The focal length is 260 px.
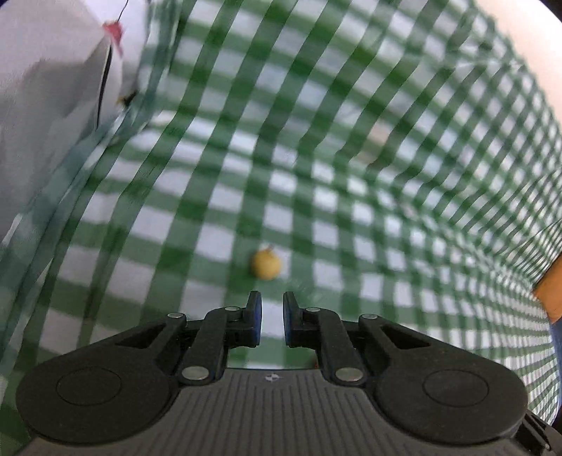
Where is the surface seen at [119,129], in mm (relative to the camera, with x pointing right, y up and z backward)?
(-184, 125, -253)

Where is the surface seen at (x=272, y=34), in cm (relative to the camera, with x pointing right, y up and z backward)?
(-0.2, 25.3, -26.0)

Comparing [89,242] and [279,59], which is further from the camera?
[279,59]

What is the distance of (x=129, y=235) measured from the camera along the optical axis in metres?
0.202

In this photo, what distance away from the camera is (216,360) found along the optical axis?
6.8cm

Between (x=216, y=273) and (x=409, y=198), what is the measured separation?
1.281 ft

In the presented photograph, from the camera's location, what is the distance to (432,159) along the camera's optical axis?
0.383 m

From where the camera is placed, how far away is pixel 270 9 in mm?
235

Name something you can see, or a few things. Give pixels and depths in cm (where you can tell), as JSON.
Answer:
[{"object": "small yellow fruit", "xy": [265, 264], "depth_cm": 23.1}, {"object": "orange cushion", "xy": [551, 291]}]

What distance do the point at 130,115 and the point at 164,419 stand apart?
0.331 meters

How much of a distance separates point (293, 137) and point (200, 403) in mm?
368

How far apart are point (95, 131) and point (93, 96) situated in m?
0.040

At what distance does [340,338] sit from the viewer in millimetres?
79

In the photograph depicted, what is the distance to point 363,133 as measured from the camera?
1.187 ft

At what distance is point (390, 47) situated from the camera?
10.29 inches

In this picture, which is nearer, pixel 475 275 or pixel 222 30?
pixel 222 30

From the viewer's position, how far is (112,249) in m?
0.188

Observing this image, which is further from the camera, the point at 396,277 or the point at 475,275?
the point at 475,275
